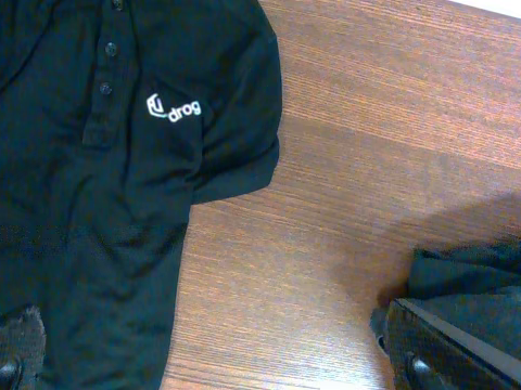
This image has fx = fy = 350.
Check the distance from my fingertips to the sleeve @ (x=241, y=120). 242 millimetres.
Give me the side offset to the black polo, measured from the fingertips. 125 millimetres to the left.
Would the hand remain short of the white logo following a 400 millimetres forward move along its axis? Write 1 for yes and 0 for no. 0
Would the gripper still be short of the black polo after advancing 100 millimetres in the direction it points? Write 1 for yes and 0 for no. 1
The gripper needs to line up with the white logo; what side-to-side move does that take? 23 millimetres to the left.
